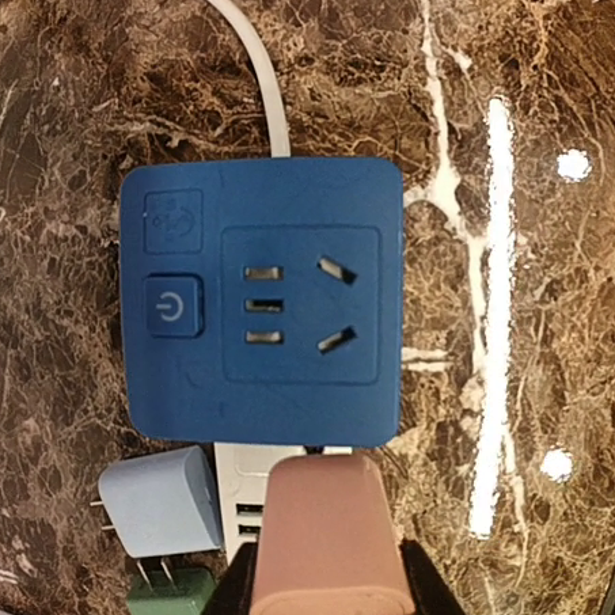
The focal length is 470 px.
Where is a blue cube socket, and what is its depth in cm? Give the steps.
Location: (261, 264)
Opposite edges: (258, 442), (263, 159)
Size in pixels = sqrt((263 - 258)**2 + (442 - 159)**2) = 283 px
True size ~ 5.7 cm
Distance = focal length * true size / size in pixels = 470 * 5.7 / 283 = 9.5 cm
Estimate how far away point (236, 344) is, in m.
0.091
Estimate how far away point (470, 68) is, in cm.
16.9
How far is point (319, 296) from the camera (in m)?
0.090
